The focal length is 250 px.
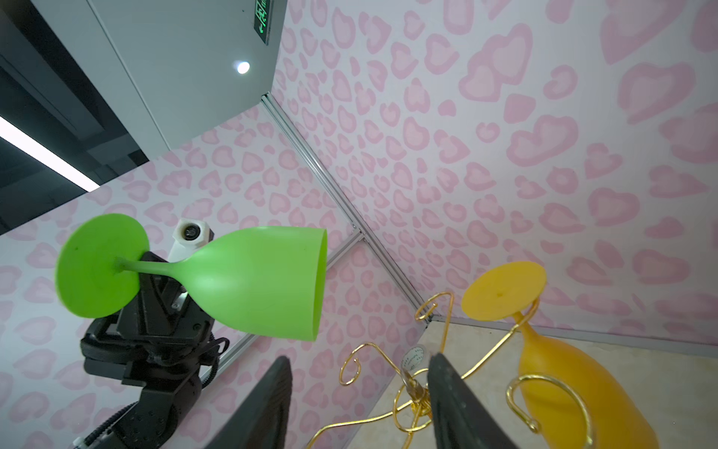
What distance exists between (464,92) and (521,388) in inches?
16.54

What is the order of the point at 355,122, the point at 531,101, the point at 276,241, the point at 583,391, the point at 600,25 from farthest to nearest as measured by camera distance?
the point at 355,122 > the point at 531,101 > the point at 600,25 > the point at 583,391 > the point at 276,241

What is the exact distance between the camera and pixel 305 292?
16.4 centimetres

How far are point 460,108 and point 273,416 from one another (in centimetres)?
51.2

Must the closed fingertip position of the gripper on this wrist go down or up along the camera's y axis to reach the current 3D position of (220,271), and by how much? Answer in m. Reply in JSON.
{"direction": "up", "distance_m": 0.022}

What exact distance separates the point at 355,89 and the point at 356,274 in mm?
555

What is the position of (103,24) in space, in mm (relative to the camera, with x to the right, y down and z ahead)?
(-1383, -1033, 1370)

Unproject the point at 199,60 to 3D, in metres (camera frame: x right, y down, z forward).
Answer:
(-1.195, -1.181, 1.910)

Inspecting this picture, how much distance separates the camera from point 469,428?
6.2 centimetres

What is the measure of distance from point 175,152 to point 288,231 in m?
0.780

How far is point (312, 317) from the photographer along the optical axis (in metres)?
0.167

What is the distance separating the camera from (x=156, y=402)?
0.301 m

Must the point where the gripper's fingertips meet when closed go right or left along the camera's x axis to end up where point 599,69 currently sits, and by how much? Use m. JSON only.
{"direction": "right", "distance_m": 0.305}

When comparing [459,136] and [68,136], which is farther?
[68,136]

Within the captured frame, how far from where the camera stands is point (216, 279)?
0.170m

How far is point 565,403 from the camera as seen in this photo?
216mm

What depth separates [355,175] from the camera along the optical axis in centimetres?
80.6

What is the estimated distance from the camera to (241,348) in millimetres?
696

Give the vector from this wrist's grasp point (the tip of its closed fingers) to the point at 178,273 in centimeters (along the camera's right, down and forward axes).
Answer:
(-13.3, -1.7, 9.4)

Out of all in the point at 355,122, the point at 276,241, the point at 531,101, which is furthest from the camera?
the point at 355,122

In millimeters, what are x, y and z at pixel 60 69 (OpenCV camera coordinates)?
(-2160, -1071, 1829)

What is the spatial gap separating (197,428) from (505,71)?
3.247ft

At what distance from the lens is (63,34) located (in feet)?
4.264

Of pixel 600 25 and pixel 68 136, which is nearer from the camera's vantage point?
pixel 600 25

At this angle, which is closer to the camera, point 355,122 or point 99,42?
point 355,122

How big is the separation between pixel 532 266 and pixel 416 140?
16.20 inches

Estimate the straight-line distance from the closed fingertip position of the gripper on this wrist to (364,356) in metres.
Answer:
0.838
